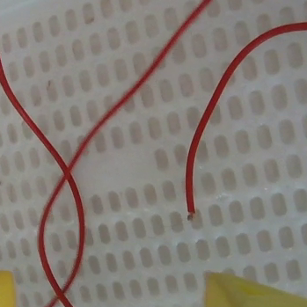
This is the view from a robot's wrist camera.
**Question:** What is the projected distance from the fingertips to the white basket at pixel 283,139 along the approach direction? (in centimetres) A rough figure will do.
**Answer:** 7 centimetres

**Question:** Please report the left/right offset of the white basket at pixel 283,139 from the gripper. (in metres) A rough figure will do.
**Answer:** 0.08 metres right

